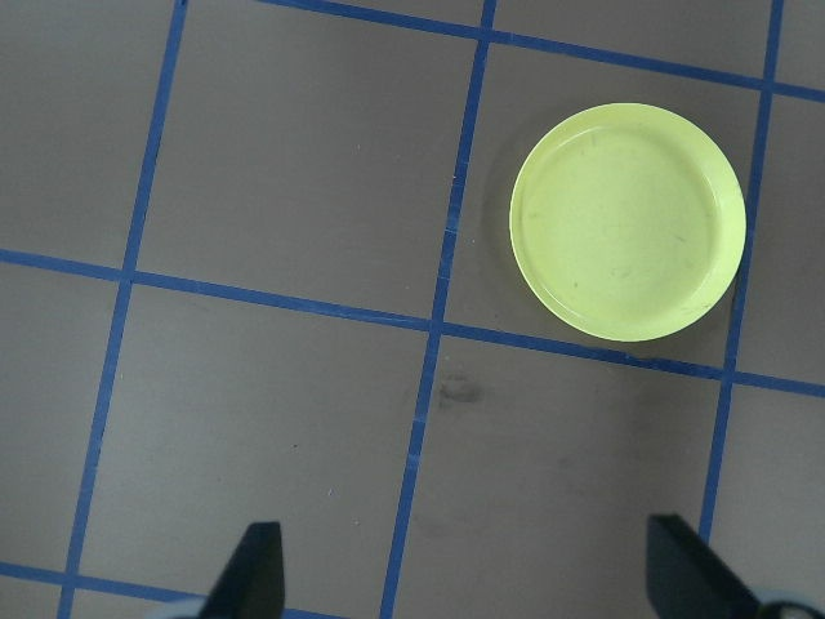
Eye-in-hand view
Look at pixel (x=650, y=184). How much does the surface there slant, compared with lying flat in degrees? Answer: 2 deg
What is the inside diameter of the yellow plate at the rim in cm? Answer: 17.2 centimetres
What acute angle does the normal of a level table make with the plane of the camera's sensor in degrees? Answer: 88 deg
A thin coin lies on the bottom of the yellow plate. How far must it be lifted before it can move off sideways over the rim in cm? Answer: 1.4 centimetres
